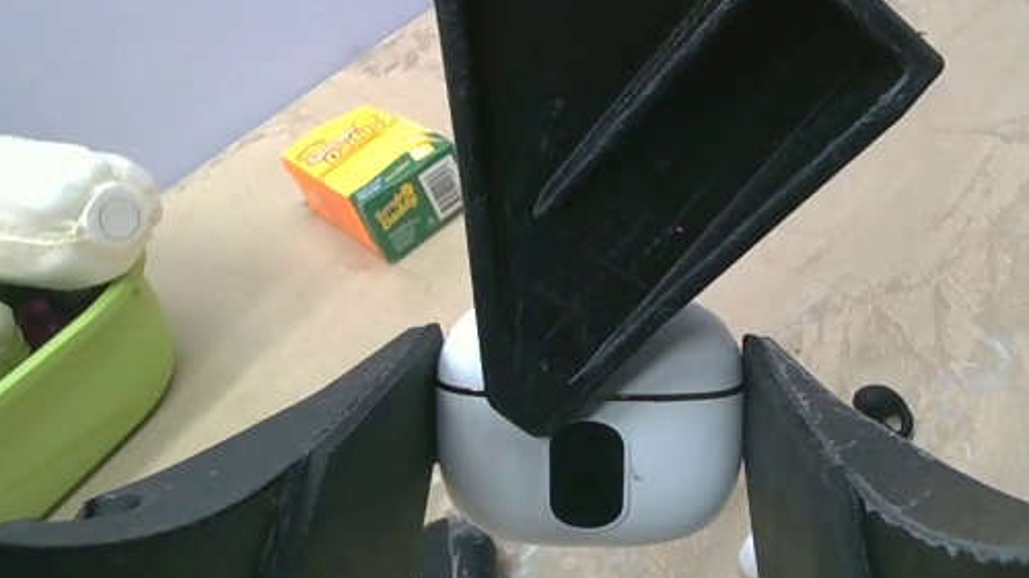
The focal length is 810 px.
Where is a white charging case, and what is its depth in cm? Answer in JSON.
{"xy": [643, 455], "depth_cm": 12.8}
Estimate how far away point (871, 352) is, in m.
0.35
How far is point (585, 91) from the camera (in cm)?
10.5
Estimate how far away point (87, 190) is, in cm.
36.7
